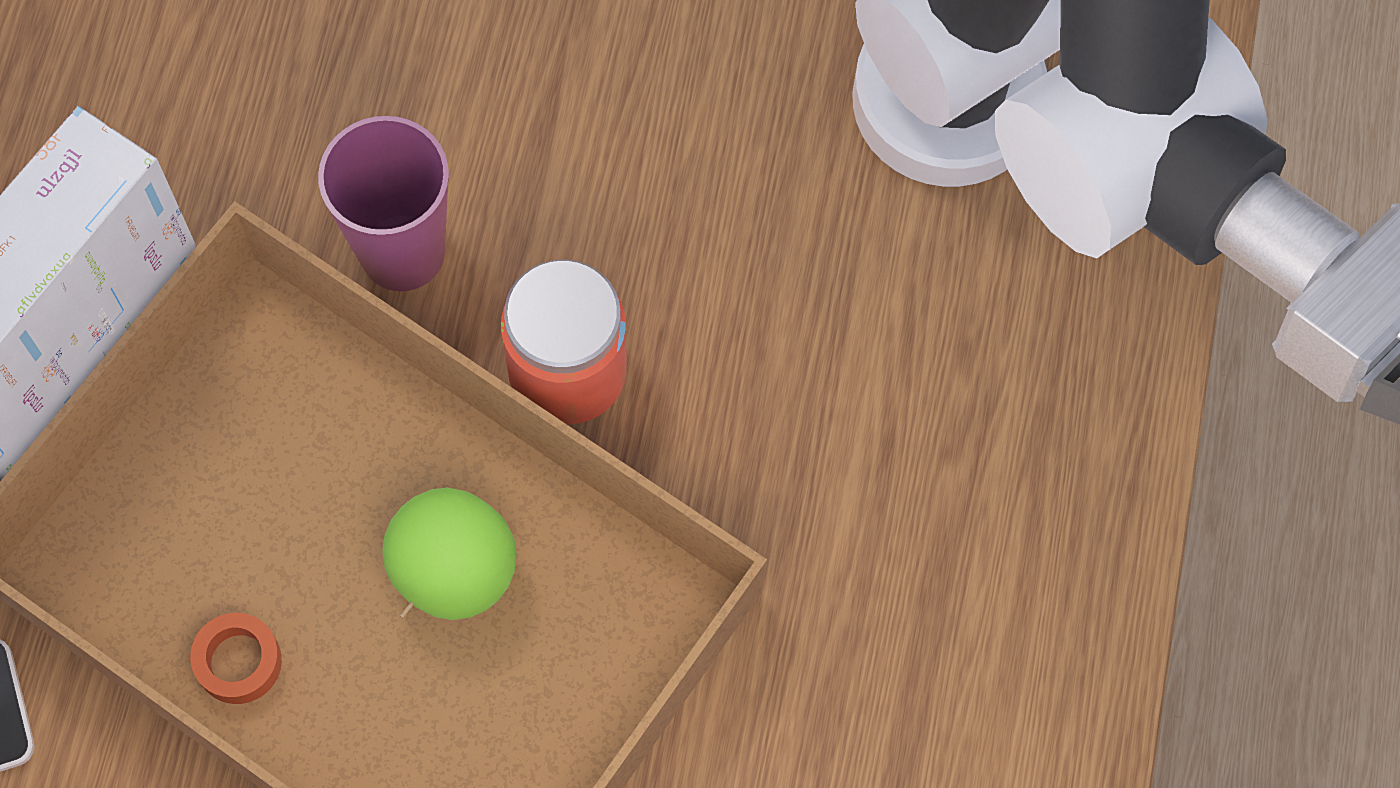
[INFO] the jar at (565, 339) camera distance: 4.5 feet
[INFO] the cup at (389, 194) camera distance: 4.8 feet
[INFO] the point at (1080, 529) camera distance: 4.8 feet
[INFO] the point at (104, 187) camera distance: 4.3 feet
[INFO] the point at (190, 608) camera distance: 4.7 feet
